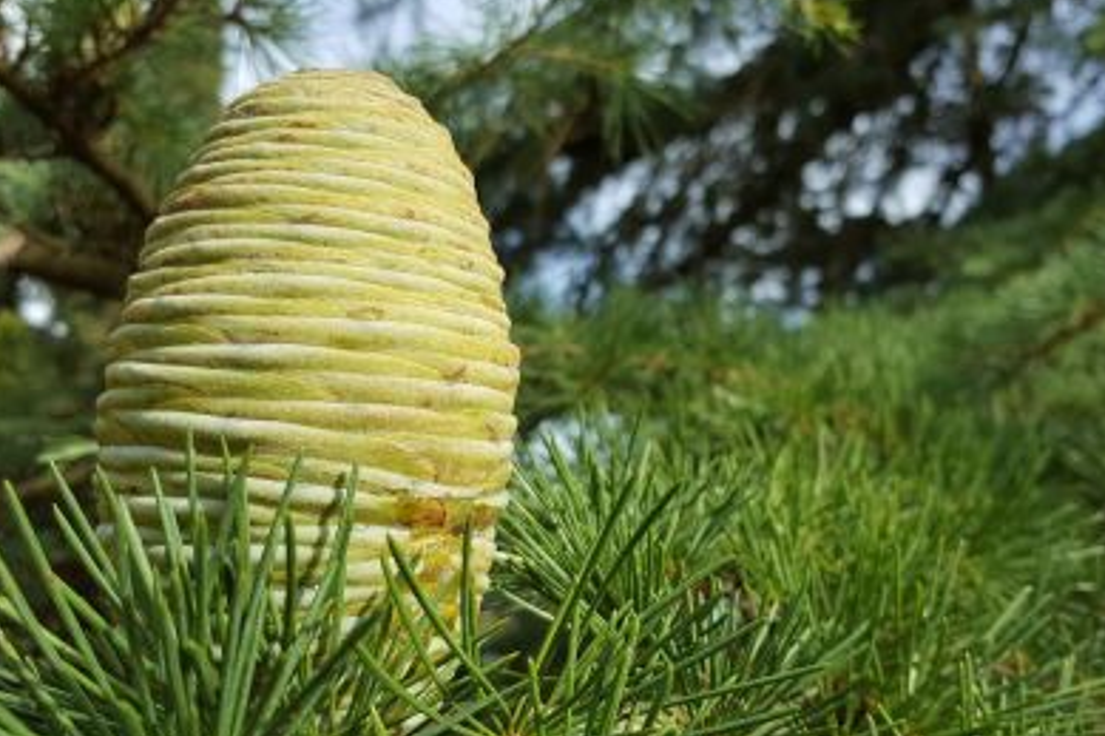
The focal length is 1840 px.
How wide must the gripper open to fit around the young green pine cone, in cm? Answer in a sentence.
The true width of the young green pine cone is 5.7 centimetres.
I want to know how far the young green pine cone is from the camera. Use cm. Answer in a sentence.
From the lens, the young green pine cone is about 25.9 centimetres away.
